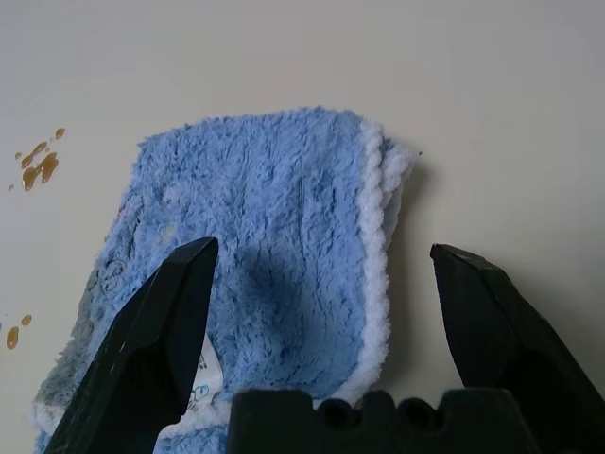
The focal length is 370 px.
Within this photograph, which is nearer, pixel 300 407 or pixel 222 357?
pixel 300 407

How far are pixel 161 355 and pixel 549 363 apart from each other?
7.5 cm

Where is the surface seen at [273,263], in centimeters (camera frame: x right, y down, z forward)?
(-0.8, 1.2, 12.5)

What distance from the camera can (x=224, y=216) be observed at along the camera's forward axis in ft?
0.437

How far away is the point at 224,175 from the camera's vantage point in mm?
138

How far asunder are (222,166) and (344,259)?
0.192ft

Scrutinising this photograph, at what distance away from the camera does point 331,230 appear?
0.388 ft

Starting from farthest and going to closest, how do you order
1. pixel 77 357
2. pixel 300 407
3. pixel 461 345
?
pixel 77 357
pixel 461 345
pixel 300 407

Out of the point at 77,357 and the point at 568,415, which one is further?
the point at 77,357

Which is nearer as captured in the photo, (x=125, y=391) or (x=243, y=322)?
(x=125, y=391)

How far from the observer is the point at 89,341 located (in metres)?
0.149

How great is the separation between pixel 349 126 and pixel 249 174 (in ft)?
0.126

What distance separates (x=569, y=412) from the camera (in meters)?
0.065

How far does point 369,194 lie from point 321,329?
45 mm

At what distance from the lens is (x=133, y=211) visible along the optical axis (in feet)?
0.497

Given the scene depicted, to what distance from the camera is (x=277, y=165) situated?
12.7 centimetres

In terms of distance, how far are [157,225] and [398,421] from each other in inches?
4.64

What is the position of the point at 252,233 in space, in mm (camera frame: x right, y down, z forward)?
(-15, 2, 127)

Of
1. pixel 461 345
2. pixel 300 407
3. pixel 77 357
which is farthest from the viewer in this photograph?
pixel 77 357

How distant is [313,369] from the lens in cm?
11.8

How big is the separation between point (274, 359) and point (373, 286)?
0.043 m

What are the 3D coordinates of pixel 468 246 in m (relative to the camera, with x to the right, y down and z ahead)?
(0.060, 0.007, 0.131)

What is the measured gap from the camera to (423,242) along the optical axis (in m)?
0.139
